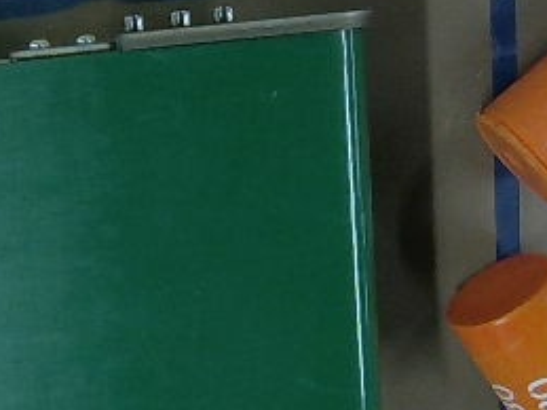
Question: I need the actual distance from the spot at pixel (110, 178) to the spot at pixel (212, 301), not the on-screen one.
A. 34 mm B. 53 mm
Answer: B

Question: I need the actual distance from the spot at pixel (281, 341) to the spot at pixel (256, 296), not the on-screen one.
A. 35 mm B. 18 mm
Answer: B

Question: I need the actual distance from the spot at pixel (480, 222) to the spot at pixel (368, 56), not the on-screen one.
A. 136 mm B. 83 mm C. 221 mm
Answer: B

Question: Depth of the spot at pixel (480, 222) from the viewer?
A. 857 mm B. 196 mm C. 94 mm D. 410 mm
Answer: D

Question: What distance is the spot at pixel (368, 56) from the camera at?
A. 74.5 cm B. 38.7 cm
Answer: B

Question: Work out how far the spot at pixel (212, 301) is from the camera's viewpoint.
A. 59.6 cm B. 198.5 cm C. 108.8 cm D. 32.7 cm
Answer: D

